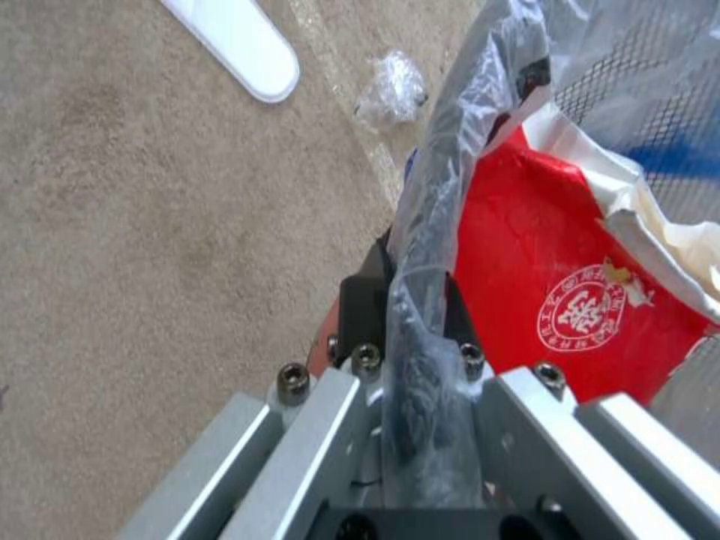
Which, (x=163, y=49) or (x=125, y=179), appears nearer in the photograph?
(x=125, y=179)

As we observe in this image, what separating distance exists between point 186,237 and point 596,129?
0.360m

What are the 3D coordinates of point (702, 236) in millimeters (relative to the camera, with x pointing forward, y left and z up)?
(160, -152, 11)

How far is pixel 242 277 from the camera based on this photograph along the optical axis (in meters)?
0.401

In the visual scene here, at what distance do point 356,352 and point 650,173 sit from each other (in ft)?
0.527

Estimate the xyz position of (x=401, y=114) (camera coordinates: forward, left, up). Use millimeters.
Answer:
(523, -61, 167)

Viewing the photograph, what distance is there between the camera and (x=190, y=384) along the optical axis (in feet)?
1.167

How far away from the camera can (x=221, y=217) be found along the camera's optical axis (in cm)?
40.1

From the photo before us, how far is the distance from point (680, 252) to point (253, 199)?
14.89 inches

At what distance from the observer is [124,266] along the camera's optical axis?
0.345 metres

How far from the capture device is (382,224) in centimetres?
51.6

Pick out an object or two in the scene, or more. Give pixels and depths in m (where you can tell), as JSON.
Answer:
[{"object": "red-white carton", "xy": [555, 285]}, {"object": "white slipper sole", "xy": [240, 45], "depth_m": 0.445}]

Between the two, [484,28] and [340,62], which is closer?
[484,28]

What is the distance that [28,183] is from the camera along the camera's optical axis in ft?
1.048

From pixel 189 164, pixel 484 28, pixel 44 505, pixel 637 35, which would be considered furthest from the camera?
pixel 189 164

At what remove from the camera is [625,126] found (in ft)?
0.532

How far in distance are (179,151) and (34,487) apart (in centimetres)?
25.5

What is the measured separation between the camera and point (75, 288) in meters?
0.323
